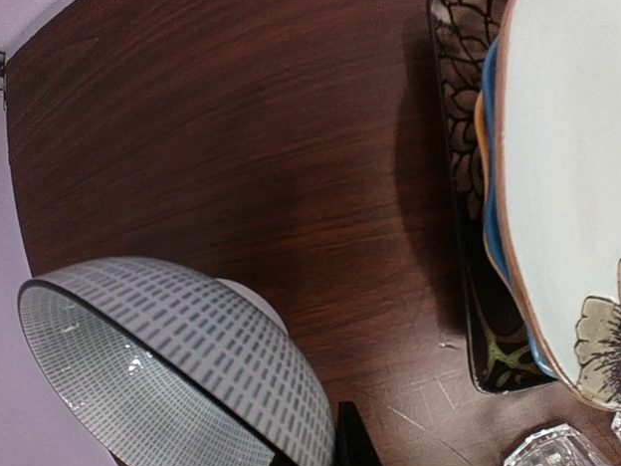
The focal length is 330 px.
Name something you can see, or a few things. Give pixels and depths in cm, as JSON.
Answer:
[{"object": "white bowl", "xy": [194, 342], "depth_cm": 6.2}, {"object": "pale teal plate", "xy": [573, 172], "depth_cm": 7.9}]

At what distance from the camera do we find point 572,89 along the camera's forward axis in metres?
0.07

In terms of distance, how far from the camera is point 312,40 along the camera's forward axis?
0.489ft

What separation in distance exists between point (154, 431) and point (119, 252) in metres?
0.11

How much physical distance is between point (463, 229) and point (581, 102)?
0.228 feet

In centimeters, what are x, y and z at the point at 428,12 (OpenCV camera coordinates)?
(4.8, -9.2, 11.3)

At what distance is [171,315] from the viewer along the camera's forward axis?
0.212 ft

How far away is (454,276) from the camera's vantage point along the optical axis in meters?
0.15

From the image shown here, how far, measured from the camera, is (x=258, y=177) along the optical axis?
162 millimetres

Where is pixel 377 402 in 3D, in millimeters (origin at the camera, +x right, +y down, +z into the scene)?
(37, 94, 166)

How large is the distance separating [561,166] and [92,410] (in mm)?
187

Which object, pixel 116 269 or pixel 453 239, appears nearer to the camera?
pixel 116 269

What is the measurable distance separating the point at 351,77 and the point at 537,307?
0.13 metres

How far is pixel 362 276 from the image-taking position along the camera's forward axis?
0.522 ft

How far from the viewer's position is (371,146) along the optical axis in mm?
151

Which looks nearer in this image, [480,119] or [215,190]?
[480,119]

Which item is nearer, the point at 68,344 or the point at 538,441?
the point at 68,344

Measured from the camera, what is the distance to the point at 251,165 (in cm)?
16.1
